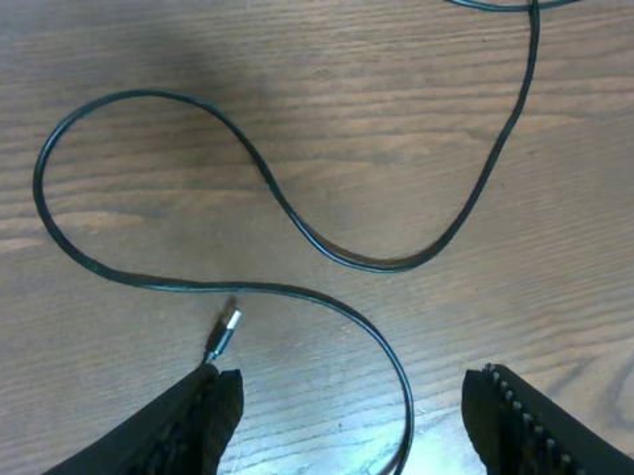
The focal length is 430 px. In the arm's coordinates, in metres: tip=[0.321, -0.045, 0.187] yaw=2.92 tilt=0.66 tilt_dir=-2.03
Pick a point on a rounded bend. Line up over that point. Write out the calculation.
Rounded bend: pixel (44, 160)
Where the gripper would land: (298, 342)
Gap right in the picture: about -0.167 m
Gap up in the picture: about 0.114 m
Picture right, in the arm's axes = (cos(yaw), sin(yaw)) = (cos(2.92), sin(2.92)) = (-0.976, 0.220)
Picture up, in the arm's axes = (-sin(yaw), cos(yaw)) = (-0.220, -0.976)
Move = gap right * picture right + gap up * picture up = -0.167 * (-0.976, 0.220) + 0.114 * (-0.220, -0.976) = (0.138, -0.148) m
Target = tip + move = (0.321, -0.045) + (0.138, -0.148) = (0.459, -0.193) m
Distance to move = sqrt(0.138^2 + (-0.148)^2) = 0.202 m
Lined up to begin with (within 0.02 m)? 0.202 >= 0.02, so no
